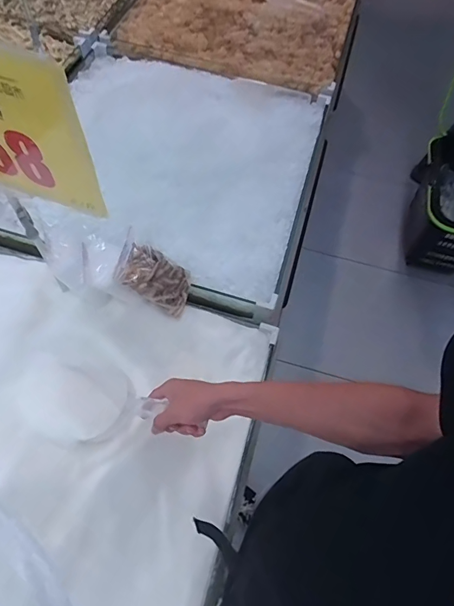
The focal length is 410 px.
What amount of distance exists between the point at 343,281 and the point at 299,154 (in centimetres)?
93.5

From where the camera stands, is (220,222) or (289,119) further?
(289,119)

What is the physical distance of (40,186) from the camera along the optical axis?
21.09 inches

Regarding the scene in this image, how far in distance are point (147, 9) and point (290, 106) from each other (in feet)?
2.138

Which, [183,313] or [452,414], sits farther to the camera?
[183,313]

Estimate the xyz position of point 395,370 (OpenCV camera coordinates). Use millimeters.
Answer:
(688, 274, 1688)

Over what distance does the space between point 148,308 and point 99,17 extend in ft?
3.733

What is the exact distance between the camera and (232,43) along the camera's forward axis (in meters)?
1.326

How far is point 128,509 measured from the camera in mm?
631

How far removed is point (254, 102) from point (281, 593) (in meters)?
1.124

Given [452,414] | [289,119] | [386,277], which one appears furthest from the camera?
[386,277]

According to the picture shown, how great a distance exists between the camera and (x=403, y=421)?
0.447 metres

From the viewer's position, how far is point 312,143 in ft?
3.691

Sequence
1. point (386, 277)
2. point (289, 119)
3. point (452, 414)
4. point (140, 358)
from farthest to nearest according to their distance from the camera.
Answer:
point (386, 277) > point (289, 119) > point (140, 358) > point (452, 414)

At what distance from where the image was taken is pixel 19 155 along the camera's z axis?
49.5 centimetres

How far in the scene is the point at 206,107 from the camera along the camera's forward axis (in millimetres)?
1043

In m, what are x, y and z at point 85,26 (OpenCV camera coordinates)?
(-0.460, -0.900, 1.321)

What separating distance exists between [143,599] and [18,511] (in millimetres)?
225

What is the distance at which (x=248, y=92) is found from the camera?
1169 millimetres

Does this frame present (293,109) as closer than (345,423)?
No

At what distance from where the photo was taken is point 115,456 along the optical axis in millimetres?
644

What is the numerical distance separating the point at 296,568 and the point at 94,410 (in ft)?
1.330

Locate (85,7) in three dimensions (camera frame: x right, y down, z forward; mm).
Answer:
(-470, -976, 1343)
